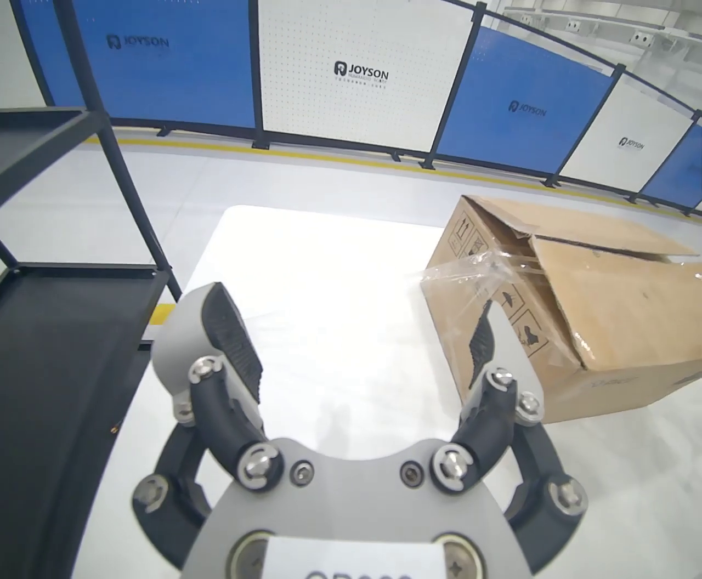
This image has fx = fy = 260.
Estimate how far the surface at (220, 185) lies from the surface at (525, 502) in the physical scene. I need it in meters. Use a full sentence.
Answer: The distance of the surface at (525, 502) from the surface at (220, 185) is about 1.98 meters.
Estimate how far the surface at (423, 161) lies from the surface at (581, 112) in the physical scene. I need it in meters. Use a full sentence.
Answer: The distance of the surface at (581, 112) from the surface at (423, 161) is about 1.49 meters.
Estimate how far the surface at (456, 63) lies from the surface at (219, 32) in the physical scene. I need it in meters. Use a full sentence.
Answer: The distance of the surface at (219, 32) from the surface at (456, 63) is about 1.66 meters.
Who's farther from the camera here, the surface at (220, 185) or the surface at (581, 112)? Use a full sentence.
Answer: Checking the surface at (220, 185) against the surface at (581, 112), the farther from the camera turns out to be the surface at (581, 112).
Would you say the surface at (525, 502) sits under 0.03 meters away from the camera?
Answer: no
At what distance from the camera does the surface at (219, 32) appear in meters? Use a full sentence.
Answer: From where the picture was taken, the surface at (219, 32) is about 1.57 meters away.
